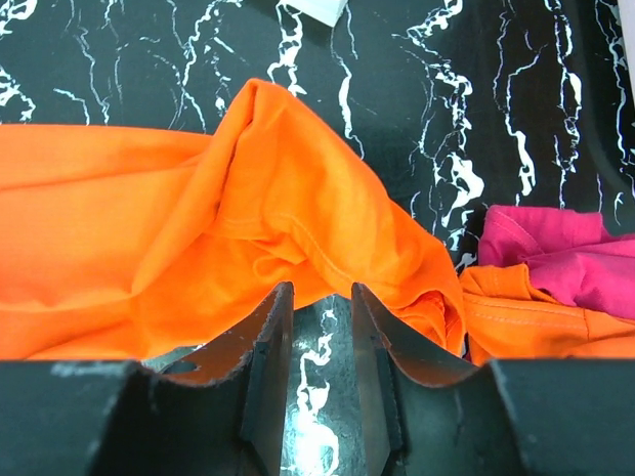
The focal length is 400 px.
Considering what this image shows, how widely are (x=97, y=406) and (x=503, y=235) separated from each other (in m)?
0.291

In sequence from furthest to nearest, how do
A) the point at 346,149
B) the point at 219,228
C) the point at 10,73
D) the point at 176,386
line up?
1. the point at 10,73
2. the point at 219,228
3. the point at 346,149
4. the point at 176,386

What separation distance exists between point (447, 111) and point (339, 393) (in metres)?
0.230

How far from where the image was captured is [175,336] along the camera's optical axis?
0.881 feet

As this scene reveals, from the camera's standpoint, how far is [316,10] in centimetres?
29.8

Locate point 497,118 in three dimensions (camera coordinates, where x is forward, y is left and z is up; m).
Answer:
(0.319, -0.145, 0.096)

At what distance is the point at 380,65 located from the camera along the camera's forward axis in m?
0.310

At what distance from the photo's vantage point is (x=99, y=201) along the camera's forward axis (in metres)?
0.247

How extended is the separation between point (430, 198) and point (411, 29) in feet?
0.445

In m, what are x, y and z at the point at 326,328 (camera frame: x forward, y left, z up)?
(0.290, -0.006, -0.065)

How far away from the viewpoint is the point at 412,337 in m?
0.093

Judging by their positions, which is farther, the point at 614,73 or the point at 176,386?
the point at 614,73

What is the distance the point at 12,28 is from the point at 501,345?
385mm

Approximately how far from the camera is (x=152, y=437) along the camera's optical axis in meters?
0.039

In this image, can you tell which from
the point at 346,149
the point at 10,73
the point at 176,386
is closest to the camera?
the point at 176,386

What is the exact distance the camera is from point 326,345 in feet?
0.947

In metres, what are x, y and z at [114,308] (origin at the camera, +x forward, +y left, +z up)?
(0.266, 0.135, -0.047)

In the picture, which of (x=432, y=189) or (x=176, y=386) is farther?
(x=432, y=189)

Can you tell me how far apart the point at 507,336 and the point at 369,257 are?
0.308ft

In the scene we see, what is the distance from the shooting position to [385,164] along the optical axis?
0.304 m

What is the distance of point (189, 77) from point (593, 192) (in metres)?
0.331

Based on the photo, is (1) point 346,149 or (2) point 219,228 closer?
(1) point 346,149

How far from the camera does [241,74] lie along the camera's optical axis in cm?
29.6
